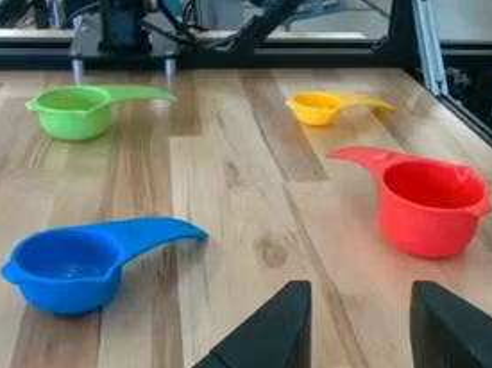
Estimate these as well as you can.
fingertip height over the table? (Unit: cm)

~16.4 cm

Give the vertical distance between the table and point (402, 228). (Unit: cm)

~2.2 cm

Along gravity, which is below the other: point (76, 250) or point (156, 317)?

point (156, 317)

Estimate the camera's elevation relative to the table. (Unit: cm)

~23.5 cm

